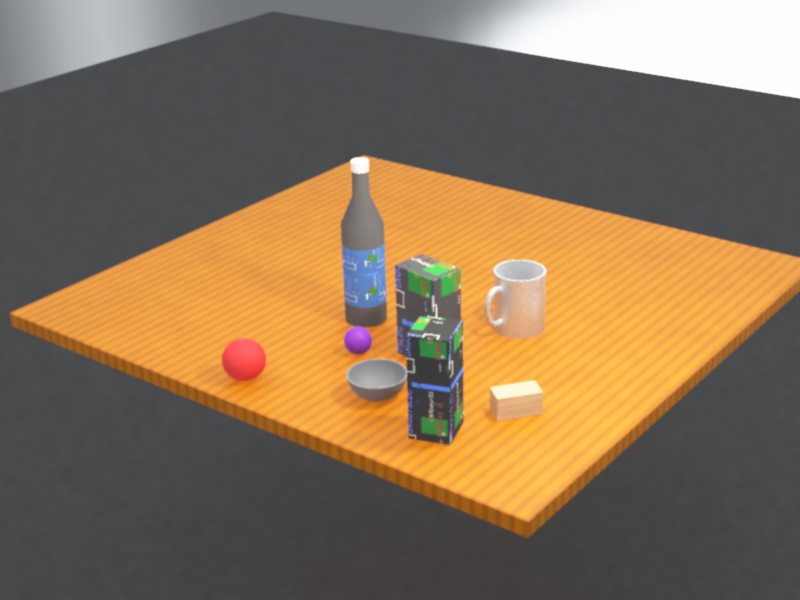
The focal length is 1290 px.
**Question:** Let me know the depth of the block at (516, 400). Tell me briefly.
**Answer:** Approximately 1.99 m.

**Question:** What's the distance from my viewpoint to the mug at (517, 299)? Tell me briefly.
**Answer:** It's about 2.22 m away.

**Question:** Which object lies further away from the lens, the spot at pixel (220, 590) or the ball at (357, 340)? Tell me briefly.
**Answer:** That would be the spot at pixel (220, 590).

**Question:** The box at (435, 379) is how far from the camera? Tell me briefly.
**Answer:** Close to 1.90 m.

